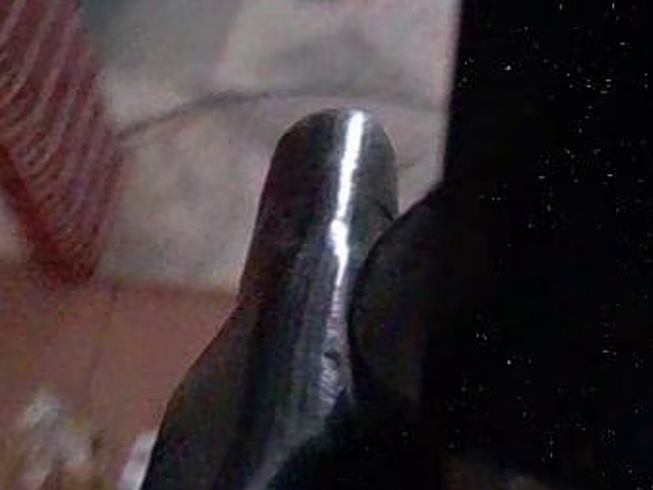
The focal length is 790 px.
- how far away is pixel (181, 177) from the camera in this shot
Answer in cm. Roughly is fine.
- Around 101 centimeters
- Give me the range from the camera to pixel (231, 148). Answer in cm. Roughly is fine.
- Around 104 centimeters
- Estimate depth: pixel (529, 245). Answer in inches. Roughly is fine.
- Around 2 inches
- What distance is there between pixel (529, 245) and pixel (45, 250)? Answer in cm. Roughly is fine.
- Around 89 centimeters
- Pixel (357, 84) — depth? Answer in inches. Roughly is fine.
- Around 43 inches
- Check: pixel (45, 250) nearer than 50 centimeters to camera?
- No
